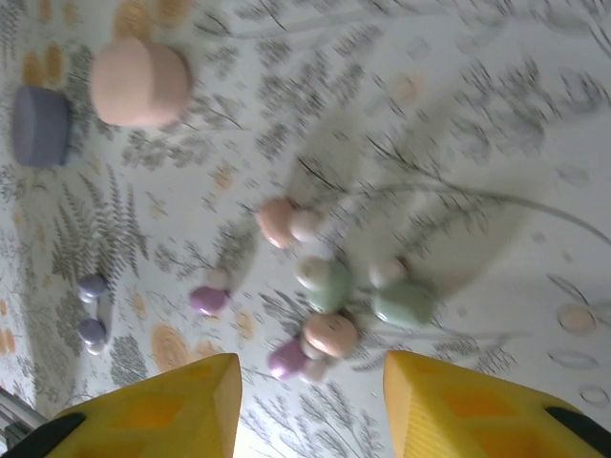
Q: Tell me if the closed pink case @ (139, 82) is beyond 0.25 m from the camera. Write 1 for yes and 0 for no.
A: 0
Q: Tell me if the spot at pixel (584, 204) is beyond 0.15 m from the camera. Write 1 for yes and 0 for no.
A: 0
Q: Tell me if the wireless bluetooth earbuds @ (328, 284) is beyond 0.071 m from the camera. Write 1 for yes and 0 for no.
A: 1
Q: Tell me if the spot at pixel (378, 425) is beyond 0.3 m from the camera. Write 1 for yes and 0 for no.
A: 0
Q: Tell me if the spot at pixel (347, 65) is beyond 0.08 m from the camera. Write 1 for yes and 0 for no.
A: 1
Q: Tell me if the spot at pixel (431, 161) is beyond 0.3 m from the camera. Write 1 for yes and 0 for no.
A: 0
